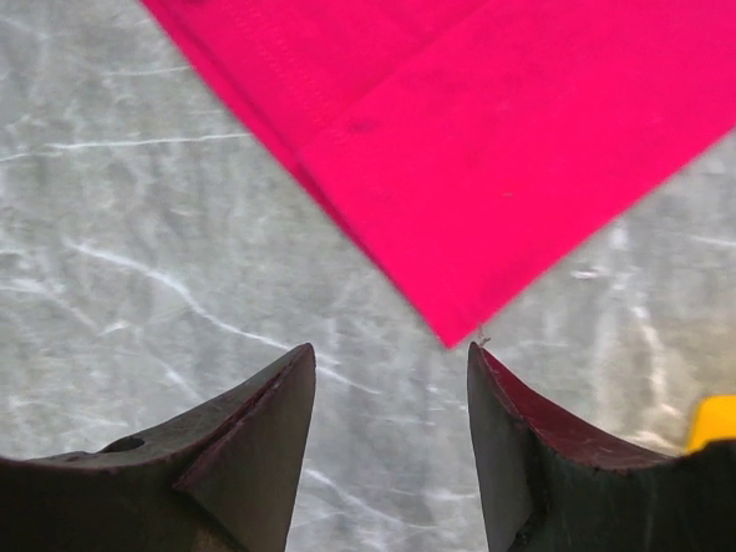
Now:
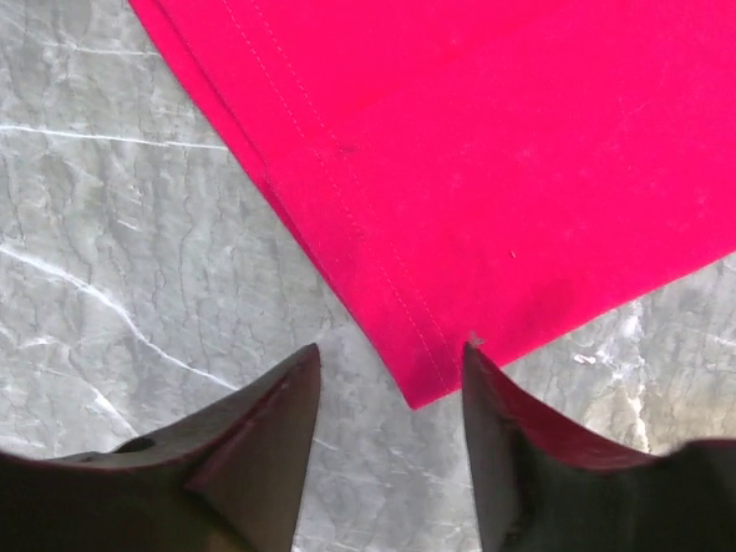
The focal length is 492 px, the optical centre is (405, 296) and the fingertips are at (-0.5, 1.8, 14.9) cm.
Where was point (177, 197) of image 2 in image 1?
[216, 182]
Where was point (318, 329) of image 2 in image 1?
[347, 281]
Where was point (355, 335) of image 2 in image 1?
[380, 281]
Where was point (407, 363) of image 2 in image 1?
[431, 304]
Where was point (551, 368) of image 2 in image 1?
[555, 288]
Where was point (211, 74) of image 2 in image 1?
[234, 78]
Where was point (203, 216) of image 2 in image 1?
[239, 194]
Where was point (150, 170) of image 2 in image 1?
[192, 162]
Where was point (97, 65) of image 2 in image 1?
[144, 84]
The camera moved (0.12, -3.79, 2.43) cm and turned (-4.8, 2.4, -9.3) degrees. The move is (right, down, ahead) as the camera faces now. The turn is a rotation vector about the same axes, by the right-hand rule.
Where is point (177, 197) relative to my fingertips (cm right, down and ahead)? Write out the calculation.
In image 1: (216, 182)
Lens distortion: small
With the camera's turn undone = (216, 182) rotated by (4.8, -2.4, 9.3) degrees = (212, 103)
Parallax in y = 103 - 197 = -94 px
Pixels from centre = 103 - 296 = -193 px
Depth = (focal length * move down - pixels from centre * move ahead) / parallax = (492 * (-3.79) - (-193) * 2.43) / (-94) = (-1864.68 - (-468.99)) / (-94) = -1395.69 / (-94) = 14.8 cm
Right of the camera = (x - centre x) * depth / focal length = (177 - 405) * 14.8 / 492 = -6.9 cm
Down from the camera = (y - centre y) * depth / focal length = (197 - 296) * 14.8 / 492 = -3.0 cm
Offset = (right, down, depth) - fingertips = (-6.9, -3.0, 14.8) - (-0.5, 1.8, 14.9) = (-6.4, -4.8, -0.1) cm
Between the fingers? no
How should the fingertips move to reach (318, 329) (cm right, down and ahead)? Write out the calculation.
In image 1: (347, 281)
Lens distortion: small
With the camera's turn undone = (347, 281) rotated by (4.8, -2.4, 9.3) degrees = (332, 229)
Parallax in y = 229 - 329 = -100 px
Pixels from centre = 229 - 296 = -67 px
Depth = (focal length * move down - pixels from centre * move ahead) / parallax = (492 * (-3.79) - (-67) * 2.43) / (-100) = (-1864.68 - (-162.81)) / (-100) = -1701.87 / (-100) = 17.0 cm
Right of the camera = (x - centre x) * depth / focal length = (318 - 405) * 17.0 / 492 = -3.0 cm
Down from the camera = (y - centre y) * depth / focal length = (329 - 296) * 17.0 / 492 = 1.1 cm
Offset = (right, down, depth) - fingertips = (-3.0, 1.1, 17.0) - (-0.5, 1.8, 14.9) = (-2.5, -0.7, 2.1) cm
Between the fingers? no
